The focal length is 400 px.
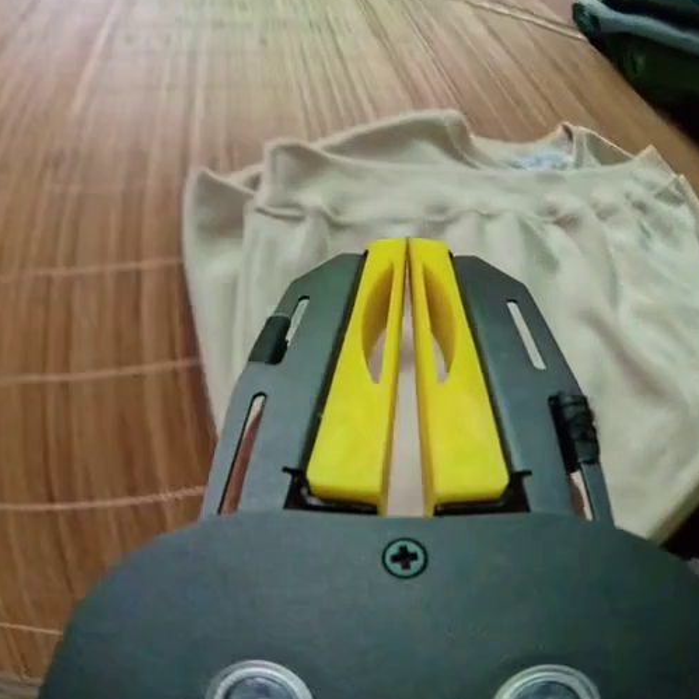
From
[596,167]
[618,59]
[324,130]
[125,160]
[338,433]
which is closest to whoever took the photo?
[338,433]

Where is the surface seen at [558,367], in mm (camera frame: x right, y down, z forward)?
(45, 6, 80)

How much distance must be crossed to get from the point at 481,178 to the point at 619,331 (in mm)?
177

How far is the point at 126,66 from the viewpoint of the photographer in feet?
0.95

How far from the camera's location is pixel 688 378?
256 millimetres

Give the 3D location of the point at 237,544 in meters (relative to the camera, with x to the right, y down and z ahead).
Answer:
(-0.017, 0.030, 0.057)

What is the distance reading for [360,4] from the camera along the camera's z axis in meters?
0.42

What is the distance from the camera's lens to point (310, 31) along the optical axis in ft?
1.20

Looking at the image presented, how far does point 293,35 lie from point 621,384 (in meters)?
0.48

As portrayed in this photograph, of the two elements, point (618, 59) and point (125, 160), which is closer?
point (125, 160)

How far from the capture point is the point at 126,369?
219mm

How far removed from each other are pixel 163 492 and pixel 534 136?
0.50m

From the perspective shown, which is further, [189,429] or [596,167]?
[596,167]

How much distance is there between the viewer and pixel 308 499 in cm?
7.2

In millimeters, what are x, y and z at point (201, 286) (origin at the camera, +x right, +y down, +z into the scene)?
(-89, -34, 227)

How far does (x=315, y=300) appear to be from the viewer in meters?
0.10

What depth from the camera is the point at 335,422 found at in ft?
0.26

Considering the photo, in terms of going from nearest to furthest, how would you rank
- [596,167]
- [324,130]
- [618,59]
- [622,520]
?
[622,520], [324,130], [596,167], [618,59]

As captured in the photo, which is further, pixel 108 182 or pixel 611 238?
pixel 611 238

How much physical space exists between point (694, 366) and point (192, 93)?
1.689 ft

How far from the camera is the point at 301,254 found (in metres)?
0.24

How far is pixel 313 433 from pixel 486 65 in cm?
57.6

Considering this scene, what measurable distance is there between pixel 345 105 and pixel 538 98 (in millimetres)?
313
